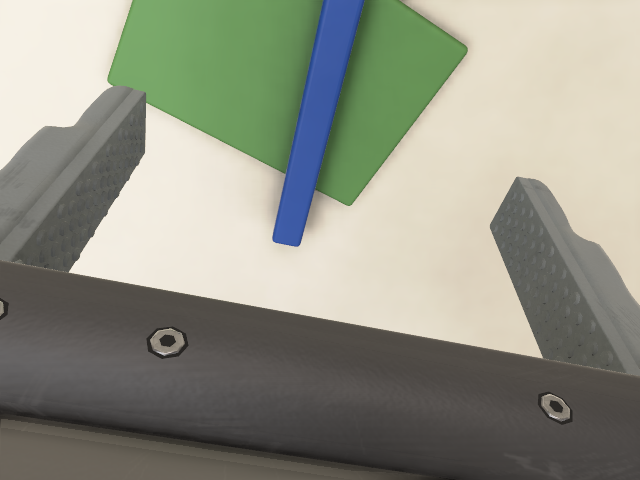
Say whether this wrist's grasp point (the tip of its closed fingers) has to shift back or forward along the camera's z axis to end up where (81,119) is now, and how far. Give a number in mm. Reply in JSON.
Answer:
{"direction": "back", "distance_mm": 31}

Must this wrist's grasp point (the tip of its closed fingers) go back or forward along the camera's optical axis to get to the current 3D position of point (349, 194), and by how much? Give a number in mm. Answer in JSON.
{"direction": "forward", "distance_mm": 64}

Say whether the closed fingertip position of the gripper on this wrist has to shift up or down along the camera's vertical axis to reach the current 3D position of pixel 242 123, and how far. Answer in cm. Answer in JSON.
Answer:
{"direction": "up", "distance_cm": 2.3}

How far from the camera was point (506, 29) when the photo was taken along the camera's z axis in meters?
0.18

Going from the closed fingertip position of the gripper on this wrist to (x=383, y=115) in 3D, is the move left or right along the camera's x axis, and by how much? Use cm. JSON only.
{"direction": "right", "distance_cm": 2.1}

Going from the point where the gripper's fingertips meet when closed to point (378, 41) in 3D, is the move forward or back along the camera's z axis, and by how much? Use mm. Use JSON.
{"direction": "forward", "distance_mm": 25}

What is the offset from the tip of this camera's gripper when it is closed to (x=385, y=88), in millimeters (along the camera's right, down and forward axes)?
(21, -34, 35)

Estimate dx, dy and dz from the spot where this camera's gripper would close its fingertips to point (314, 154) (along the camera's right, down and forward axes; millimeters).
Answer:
(-6, -10, 42)

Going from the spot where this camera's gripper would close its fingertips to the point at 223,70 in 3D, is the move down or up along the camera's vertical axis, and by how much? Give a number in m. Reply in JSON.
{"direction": "up", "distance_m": 0.040}

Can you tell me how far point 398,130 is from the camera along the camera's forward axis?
19.6cm

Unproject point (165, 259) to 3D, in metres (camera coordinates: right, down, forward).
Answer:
(-0.076, 0.010, 0.246)

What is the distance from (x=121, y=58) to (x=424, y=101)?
0.372 ft

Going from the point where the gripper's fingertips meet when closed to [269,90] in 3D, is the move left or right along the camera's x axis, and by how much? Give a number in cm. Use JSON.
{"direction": "left", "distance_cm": 2.3}

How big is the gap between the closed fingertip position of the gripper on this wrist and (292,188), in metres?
0.05

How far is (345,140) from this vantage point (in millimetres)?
200

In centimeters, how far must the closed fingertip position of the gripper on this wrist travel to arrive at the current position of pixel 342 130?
5.1

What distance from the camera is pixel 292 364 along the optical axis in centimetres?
6.1

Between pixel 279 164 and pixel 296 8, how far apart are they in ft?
0.20

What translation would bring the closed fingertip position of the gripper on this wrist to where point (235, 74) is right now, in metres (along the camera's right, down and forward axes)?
(-0.035, -0.038, 0.033)

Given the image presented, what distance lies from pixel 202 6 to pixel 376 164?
8.8 cm
